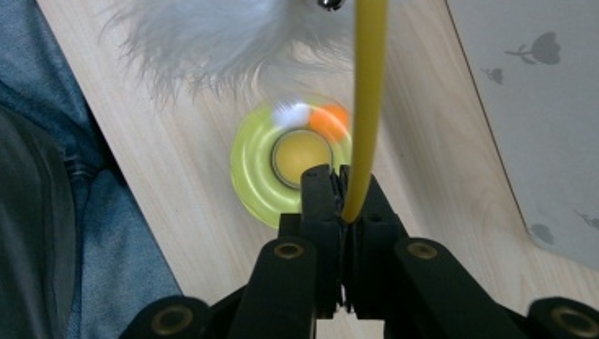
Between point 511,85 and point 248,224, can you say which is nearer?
point 511,85

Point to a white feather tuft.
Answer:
(203, 26)

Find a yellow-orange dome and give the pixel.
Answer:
(301, 155)

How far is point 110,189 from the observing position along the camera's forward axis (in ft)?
1.081

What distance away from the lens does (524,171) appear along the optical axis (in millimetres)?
259

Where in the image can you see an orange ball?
(330,121)

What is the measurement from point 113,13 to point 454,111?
0.884ft

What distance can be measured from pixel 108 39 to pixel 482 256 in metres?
0.338

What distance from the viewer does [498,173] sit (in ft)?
0.943

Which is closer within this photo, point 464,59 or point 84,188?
point 464,59

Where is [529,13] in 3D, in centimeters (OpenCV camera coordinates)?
(13.1, -8.9, 20.0)

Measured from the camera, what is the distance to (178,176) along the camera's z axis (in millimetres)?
271

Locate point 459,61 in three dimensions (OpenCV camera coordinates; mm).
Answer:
(126, -86, 279)

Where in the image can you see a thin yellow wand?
(366, 100)

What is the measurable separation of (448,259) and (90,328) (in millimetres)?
306

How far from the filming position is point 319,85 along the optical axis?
26.9 centimetres

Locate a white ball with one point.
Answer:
(289, 114)

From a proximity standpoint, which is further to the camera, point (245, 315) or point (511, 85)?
point (511, 85)

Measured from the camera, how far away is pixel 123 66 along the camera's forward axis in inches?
10.35

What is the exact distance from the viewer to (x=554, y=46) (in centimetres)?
19.3

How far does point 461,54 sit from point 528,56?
0.070 m

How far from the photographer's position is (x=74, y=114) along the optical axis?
1.007 ft
